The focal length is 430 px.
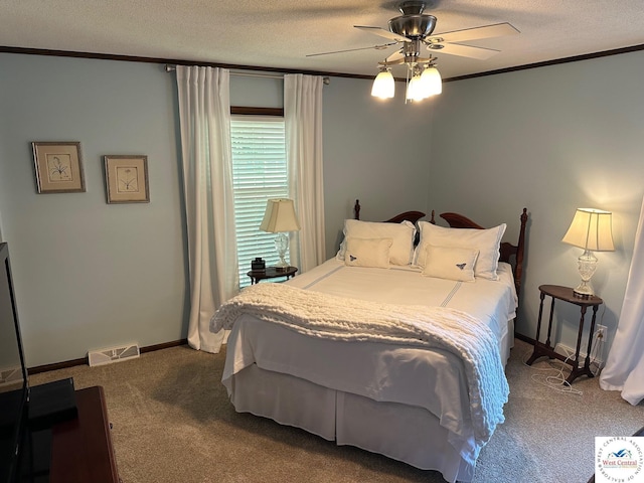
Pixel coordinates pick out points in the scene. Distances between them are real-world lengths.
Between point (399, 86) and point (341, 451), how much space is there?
3.40 m

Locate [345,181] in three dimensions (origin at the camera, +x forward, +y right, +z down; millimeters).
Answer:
(4332, 236, -598)

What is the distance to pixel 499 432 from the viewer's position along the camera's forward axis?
267 cm

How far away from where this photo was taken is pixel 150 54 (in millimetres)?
3203

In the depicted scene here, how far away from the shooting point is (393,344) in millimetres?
2277

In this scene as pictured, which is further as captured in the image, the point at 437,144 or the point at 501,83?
the point at 437,144

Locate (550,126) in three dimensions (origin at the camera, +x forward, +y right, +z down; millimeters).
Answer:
(3547, 1873, -943)

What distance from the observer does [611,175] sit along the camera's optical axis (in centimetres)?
318

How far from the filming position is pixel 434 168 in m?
4.66

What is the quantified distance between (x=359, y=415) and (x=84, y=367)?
233 centimetres

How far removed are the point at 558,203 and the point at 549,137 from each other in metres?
0.55

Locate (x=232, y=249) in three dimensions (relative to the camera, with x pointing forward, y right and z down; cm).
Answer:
(382, -78, 7)

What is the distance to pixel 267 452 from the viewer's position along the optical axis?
2.50 m

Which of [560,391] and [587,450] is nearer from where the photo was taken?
[587,450]

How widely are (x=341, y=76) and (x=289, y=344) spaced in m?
2.68

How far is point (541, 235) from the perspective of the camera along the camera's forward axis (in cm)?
370

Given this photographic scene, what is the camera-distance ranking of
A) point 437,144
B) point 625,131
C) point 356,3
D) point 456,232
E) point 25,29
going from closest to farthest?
point 356,3
point 25,29
point 625,131
point 456,232
point 437,144

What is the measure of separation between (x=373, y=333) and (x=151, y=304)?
7.23 feet

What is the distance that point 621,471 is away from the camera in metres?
1.92

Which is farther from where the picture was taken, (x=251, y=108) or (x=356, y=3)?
(x=251, y=108)

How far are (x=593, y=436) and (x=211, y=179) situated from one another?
10.6 feet

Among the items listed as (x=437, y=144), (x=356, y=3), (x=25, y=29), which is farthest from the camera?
(x=437, y=144)

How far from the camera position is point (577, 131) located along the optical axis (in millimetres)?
3371
